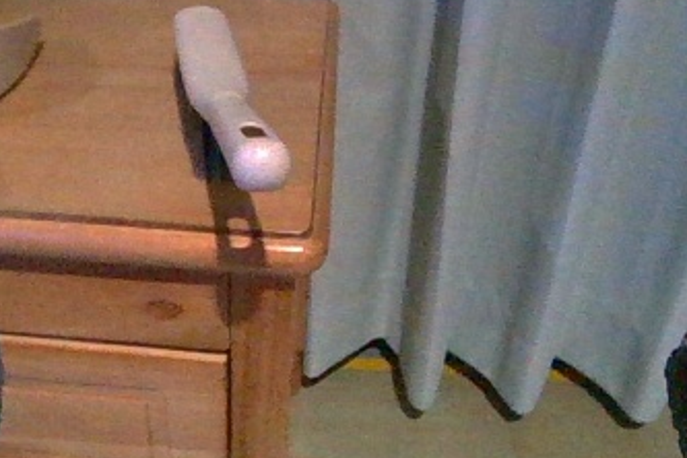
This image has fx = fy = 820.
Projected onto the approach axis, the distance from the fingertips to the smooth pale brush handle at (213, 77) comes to 34.5cm.
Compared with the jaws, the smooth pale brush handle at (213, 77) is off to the left.
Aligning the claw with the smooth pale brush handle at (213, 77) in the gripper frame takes 3.6cm left and 10.8cm down.
